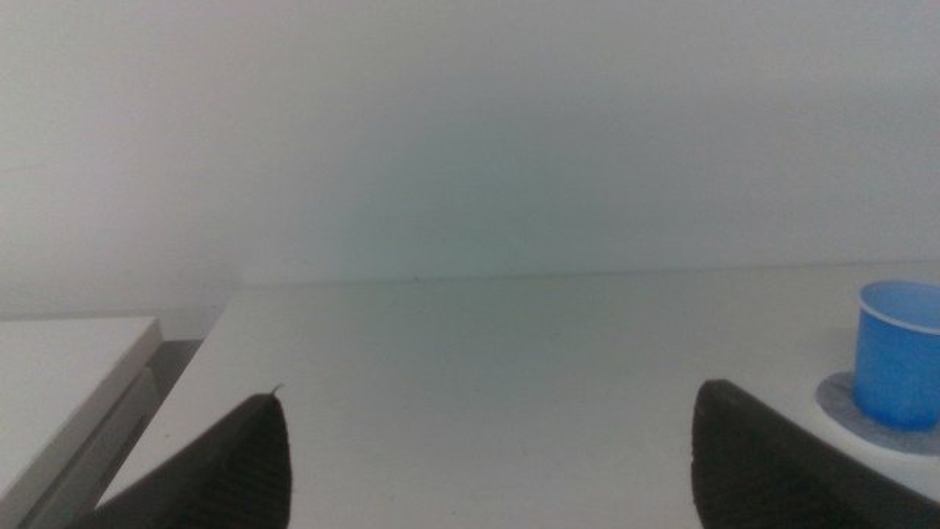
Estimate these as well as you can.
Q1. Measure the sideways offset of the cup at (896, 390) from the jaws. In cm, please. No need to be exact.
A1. 25 right

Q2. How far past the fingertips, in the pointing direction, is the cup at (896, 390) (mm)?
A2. 241

